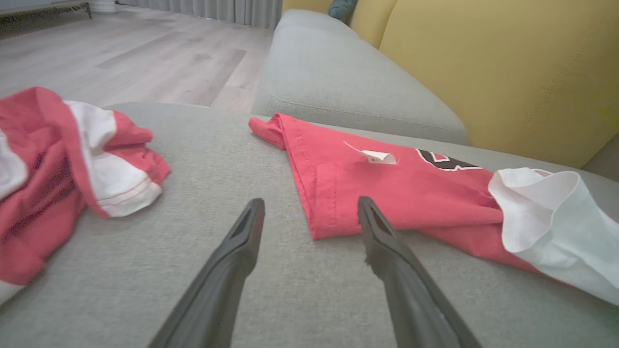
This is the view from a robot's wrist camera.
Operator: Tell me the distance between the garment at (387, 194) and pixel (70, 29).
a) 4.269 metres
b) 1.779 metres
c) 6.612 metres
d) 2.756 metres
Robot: d
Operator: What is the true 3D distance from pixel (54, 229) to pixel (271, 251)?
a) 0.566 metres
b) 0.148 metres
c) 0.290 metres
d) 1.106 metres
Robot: b
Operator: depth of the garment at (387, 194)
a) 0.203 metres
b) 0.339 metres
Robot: a
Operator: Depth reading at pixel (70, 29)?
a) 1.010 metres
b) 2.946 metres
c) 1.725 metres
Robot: c
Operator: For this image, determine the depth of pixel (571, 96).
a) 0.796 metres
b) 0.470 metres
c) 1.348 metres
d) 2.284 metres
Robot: b
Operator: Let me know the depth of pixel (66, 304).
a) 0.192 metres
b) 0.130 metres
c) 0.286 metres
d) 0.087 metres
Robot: b
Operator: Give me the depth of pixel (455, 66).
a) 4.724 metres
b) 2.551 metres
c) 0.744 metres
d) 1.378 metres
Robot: c
